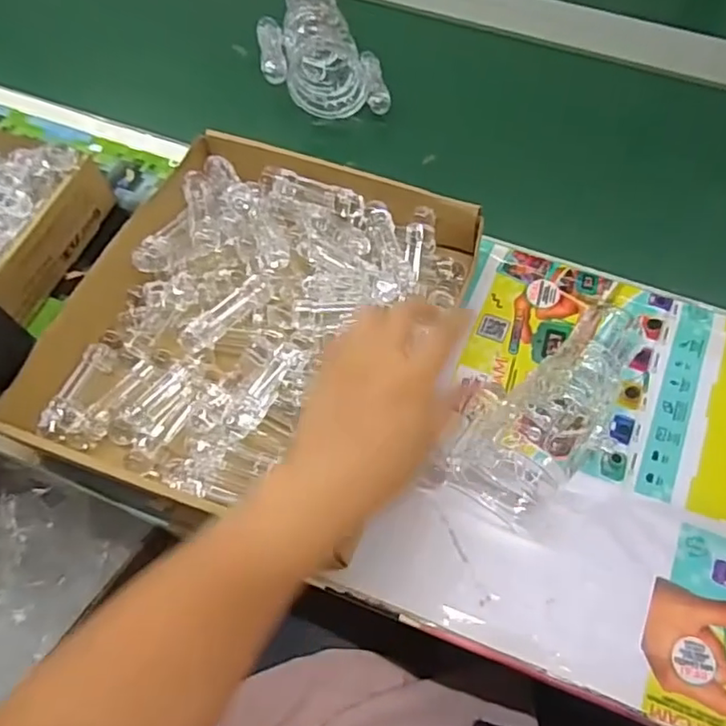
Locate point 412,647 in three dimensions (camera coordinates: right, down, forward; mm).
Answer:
(47, 251, 513)

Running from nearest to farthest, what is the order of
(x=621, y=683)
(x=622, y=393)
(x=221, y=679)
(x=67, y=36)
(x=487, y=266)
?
(x=221, y=679), (x=621, y=683), (x=622, y=393), (x=487, y=266), (x=67, y=36)

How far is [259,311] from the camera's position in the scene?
512 millimetres

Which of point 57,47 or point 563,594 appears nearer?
point 563,594

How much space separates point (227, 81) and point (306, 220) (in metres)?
0.721

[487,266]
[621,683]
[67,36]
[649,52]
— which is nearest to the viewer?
[621,683]

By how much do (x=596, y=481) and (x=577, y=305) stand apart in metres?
0.158

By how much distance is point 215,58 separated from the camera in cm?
109.6

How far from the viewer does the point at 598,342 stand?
435 millimetres

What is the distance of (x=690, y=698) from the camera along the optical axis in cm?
35.4

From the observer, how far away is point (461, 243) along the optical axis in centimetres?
50.7

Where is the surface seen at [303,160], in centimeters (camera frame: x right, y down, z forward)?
(-4.7, -17.7, 55.3)

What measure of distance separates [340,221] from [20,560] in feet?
1.483

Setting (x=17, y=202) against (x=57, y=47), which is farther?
(x=57, y=47)

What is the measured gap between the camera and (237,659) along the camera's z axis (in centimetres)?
32.2

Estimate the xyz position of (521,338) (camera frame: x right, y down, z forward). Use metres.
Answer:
(0.138, -0.020, 0.497)

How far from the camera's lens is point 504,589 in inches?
15.89

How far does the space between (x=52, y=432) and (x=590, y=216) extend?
701mm

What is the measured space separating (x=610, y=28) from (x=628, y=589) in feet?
2.206

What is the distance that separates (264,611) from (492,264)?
34.8cm

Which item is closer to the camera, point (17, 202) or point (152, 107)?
point (17, 202)

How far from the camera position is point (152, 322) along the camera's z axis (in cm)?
52.0

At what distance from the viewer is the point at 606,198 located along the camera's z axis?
80.1 centimetres
